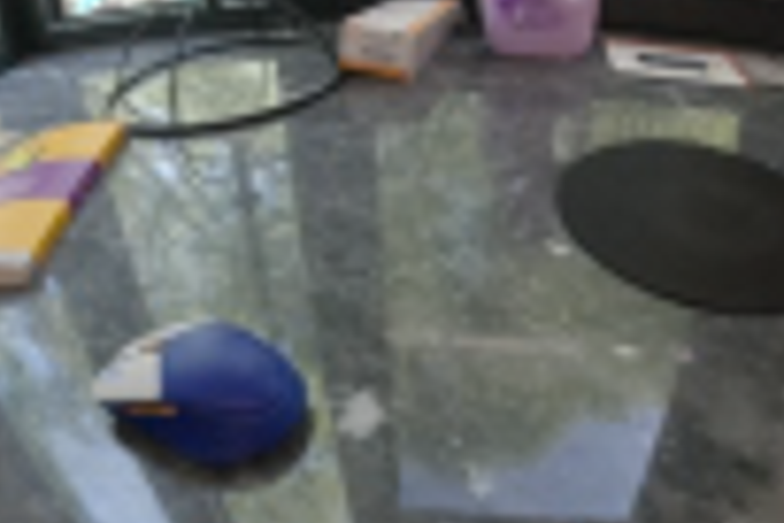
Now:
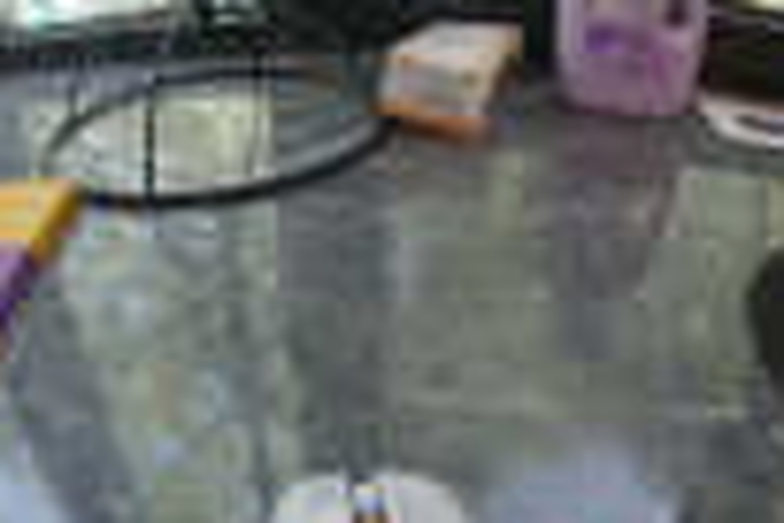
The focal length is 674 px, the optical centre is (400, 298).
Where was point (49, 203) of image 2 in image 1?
[108, 133]
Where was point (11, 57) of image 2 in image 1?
[72, 38]
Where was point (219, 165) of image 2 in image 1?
[224, 107]
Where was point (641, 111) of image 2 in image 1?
[547, 54]
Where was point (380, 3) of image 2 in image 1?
out of view
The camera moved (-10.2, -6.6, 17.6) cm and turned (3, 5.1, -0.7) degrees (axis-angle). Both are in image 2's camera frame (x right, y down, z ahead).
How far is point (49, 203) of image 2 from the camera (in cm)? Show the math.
Same point in image 1: (108, 133)
Lens distortion: too large to triangulate
Depth by eye ~ 35.5 cm
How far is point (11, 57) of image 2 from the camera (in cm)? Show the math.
Same point in image 1: (72, 38)
Lens distortion: too large to triangulate
Depth by eye ~ 65.3 cm
